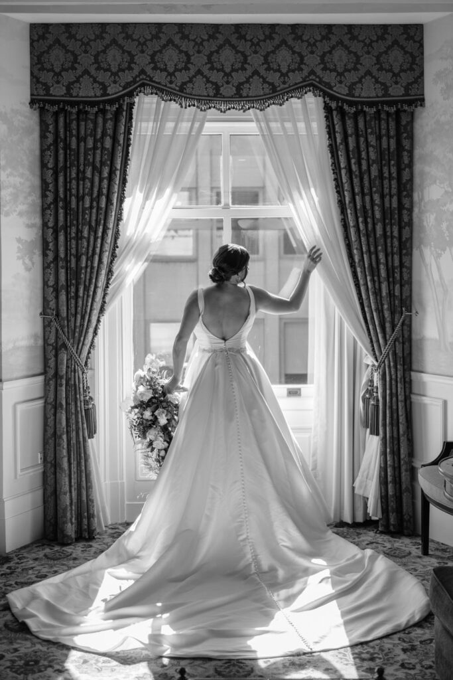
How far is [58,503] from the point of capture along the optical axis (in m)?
4.54

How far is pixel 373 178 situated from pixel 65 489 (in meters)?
2.78

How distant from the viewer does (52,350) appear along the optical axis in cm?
455

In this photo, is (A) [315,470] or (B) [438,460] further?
(A) [315,470]

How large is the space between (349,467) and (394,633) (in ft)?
5.78

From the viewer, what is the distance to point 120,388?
16.3 feet

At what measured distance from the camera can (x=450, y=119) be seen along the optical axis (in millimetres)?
4328

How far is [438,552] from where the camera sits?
4.25 metres

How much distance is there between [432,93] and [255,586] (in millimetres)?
3127

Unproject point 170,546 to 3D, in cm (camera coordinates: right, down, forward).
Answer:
(-29, 106, 367)

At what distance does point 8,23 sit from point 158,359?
230cm

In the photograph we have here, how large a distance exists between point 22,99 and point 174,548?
2847 millimetres

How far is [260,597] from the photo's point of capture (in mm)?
3404

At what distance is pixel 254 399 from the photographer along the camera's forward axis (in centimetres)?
402

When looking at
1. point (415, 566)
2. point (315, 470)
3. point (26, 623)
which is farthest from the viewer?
point (315, 470)

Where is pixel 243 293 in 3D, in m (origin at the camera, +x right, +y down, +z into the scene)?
(0.10, -0.27, 4.10)

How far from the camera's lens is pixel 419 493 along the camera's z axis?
15.2 ft

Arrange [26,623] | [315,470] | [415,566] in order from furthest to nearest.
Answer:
[315,470], [415,566], [26,623]

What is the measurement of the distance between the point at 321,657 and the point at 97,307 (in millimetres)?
2536

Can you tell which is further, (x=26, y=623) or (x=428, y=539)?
(x=428, y=539)

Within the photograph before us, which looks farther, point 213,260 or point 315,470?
point 315,470

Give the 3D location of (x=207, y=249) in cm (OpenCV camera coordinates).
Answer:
(-13, -63, 500)

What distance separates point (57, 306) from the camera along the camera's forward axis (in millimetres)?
4559
